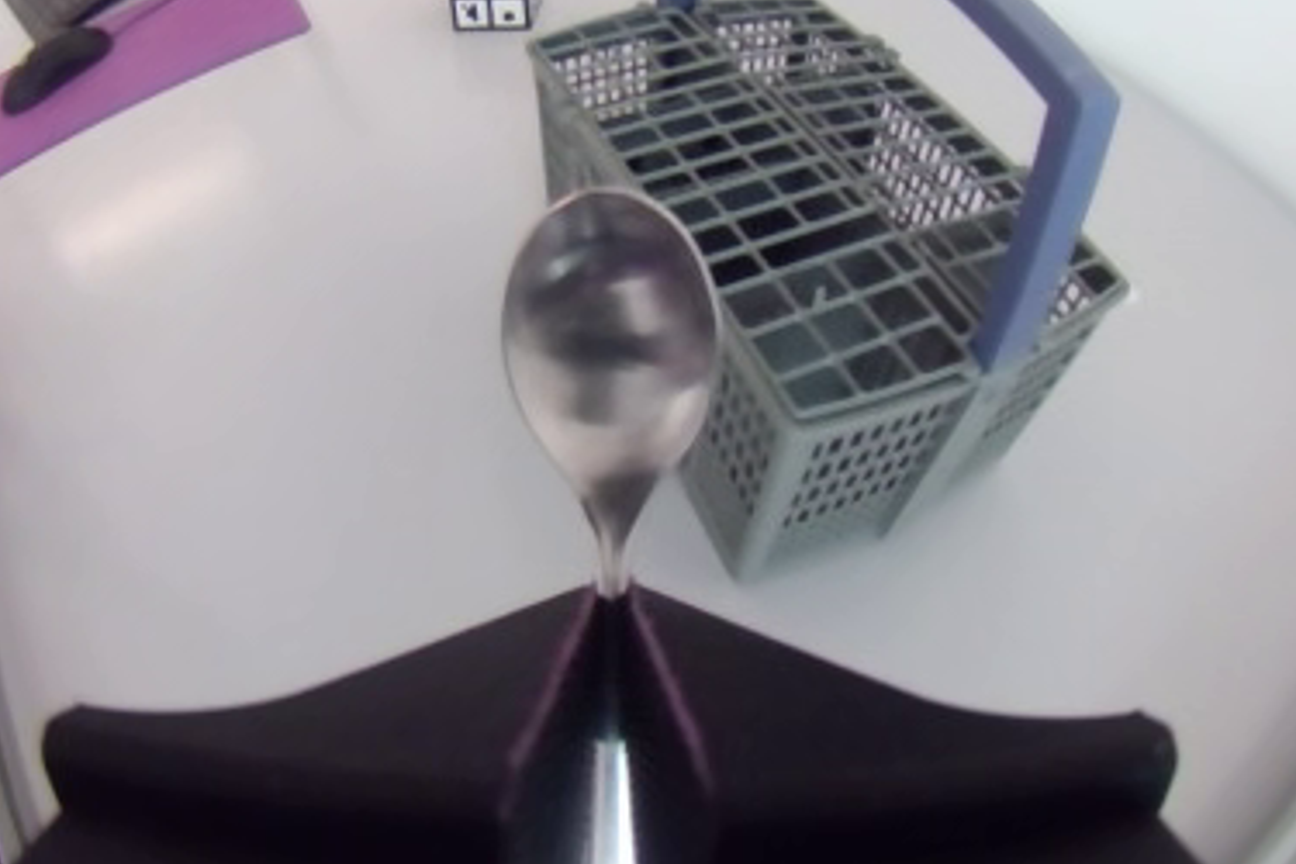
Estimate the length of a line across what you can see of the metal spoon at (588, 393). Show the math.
Actual span ≈ 2.3 cm
Edge pixels: (516, 393), (706, 393)
Span in the image = 706 − 516 = 190 px
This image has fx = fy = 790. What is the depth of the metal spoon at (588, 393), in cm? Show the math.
Distance = focal length × actual span ÷ span in the image = 790 × 2.3 ÷ 190 = 9.6 cm
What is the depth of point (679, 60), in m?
0.32
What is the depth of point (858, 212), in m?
0.25
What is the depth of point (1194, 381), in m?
0.36
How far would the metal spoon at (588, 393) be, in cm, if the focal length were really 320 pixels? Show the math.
Distance = focal length × actual span ÷ span in the image = 320 × 2.3 ÷ 190 = 3.9 cm
